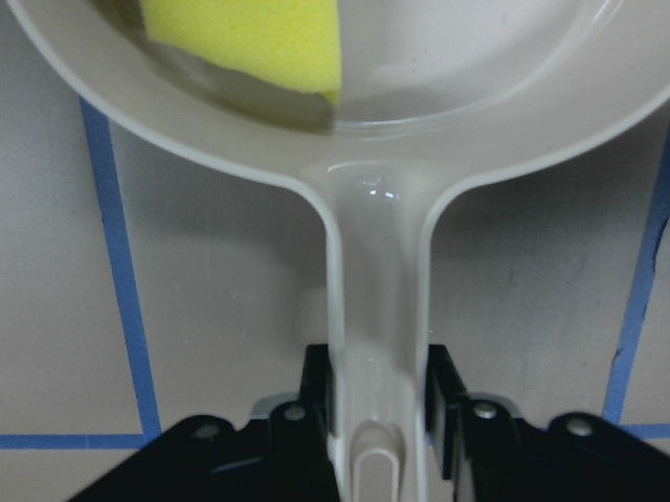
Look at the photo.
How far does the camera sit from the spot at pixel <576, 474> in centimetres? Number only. 9.7
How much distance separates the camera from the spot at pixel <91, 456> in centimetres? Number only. 25.7
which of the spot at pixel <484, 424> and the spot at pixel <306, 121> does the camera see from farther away spot at pixel <306, 121>
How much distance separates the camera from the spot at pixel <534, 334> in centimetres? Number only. 23.4
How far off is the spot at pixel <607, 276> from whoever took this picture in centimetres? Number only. 22.4
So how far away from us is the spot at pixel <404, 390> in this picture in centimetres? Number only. 15.5
